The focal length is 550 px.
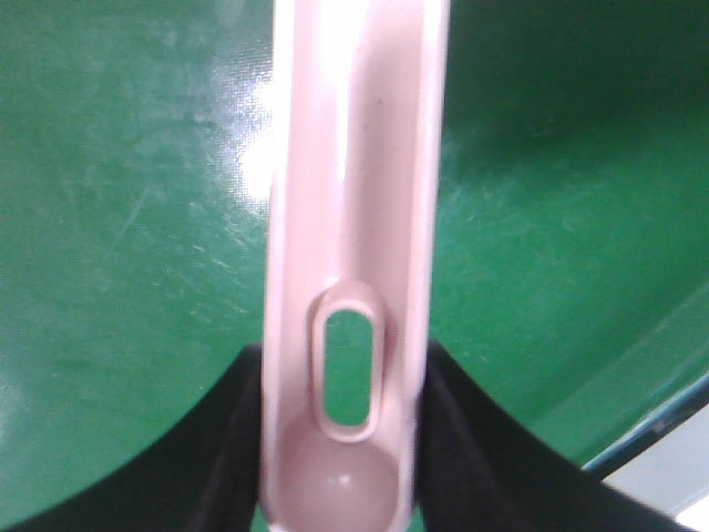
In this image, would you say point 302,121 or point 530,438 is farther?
point 302,121

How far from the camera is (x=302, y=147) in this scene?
10.6cm

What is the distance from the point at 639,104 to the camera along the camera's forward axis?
17.7 centimetres

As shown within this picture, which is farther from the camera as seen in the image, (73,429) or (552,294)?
(73,429)

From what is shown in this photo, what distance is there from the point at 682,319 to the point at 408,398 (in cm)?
15.6

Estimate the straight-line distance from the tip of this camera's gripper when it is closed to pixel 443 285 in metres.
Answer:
0.107

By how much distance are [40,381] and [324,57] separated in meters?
0.260

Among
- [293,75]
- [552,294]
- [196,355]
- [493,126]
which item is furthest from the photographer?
[196,355]

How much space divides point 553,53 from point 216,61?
0.371ft

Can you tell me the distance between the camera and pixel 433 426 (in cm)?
9.3

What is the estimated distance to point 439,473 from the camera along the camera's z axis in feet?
0.231

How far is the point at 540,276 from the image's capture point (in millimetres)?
209

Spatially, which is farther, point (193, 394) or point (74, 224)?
point (193, 394)

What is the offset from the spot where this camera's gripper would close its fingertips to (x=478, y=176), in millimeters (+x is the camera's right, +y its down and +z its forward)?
(49, -53, 76)

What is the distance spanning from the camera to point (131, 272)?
243 millimetres

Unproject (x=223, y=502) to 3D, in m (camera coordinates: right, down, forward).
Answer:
(-0.013, 0.030, 0.063)

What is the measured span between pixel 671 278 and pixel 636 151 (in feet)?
0.170

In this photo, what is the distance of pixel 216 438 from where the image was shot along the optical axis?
80 mm

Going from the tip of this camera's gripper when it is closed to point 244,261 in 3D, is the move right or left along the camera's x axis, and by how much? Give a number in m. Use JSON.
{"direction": "left", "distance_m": 0.041}

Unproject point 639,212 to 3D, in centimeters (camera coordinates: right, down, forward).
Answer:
(10.4, -1.0, 19.2)

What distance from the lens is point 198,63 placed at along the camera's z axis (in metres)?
0.196

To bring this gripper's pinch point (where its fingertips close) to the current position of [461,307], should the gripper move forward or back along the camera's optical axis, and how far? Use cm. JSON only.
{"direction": "forward", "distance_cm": 10.1}

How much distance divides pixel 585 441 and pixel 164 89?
0.741 ft

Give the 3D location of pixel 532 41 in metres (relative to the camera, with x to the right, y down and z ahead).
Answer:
(0.060, -0.063, 0.174)

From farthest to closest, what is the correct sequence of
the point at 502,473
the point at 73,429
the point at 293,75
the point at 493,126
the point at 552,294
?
the point at 73,429 > the point at 552,294 > the point at 493,126 > the point at 293,75 > the point at 502,473

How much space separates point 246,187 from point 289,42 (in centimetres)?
12.2

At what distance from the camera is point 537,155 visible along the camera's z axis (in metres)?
0.190
